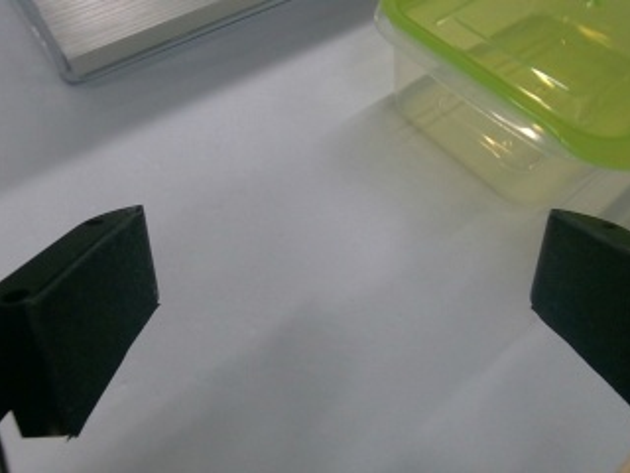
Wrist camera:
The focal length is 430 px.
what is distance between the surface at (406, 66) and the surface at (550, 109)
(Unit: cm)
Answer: 10.1 cm
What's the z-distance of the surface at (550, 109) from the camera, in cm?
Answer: 13.0 cm
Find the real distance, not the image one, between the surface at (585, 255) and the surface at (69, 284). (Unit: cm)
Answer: 9.2 cm
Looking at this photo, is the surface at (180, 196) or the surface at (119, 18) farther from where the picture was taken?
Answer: The surface at (119, 18)
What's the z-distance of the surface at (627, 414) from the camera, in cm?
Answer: 13.4 cm
